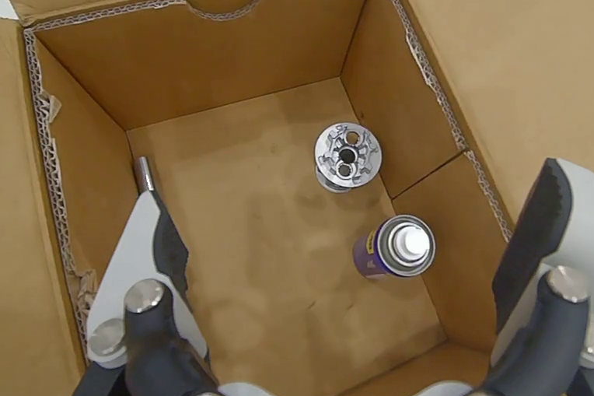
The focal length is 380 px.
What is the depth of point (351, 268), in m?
0.349
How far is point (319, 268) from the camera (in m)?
0.343
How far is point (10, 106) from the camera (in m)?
0.183
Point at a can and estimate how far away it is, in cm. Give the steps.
Pixel: (399, 247)
Endpoints: (392, 217), (395, 276)
Apparent span = √((395 - 392)² + (276 - 217)²) = 59 px
Real span ≈ 3.9 cm
Depth = focal length · real span / apparent span = 380 · 3.9 / 59 = 25.1 cm
